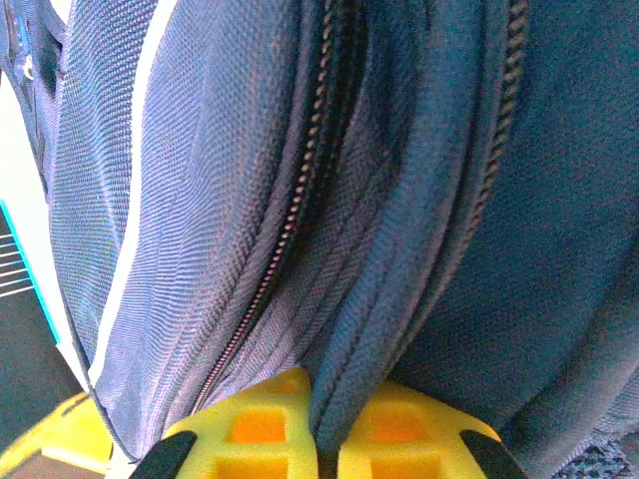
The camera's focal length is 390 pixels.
> What's the z-distance of the backpack seen at (379, 248) from the camera in cm? Number only.
6
> Work out how far the spot at pixel (277, 144) is from the camera's viewpoint. In cm, please. Number only.
7
> Need depth of the spot at pixel (261, 153) from the camera. In cm, please. Number only.
7
> Estimate how far from the lens the spot at pixel (313, 397) is. In cm, please. Number only.
7
> Of the spot at pixel (26, 243) and the spot at pixel (373, 324), which sits deeper in the scene?
spot at pixel (26, 243)
> Report the depth value at the spot at pixel (334, 213). In cm, please. Number only.
7
> The spot at pixel (307, 249) — depth in cm? Number only.
8
> What's the spatial distance between the backpack seen at (379, 248) and the spot at pixel (313, 397) in cm? Number only.
3
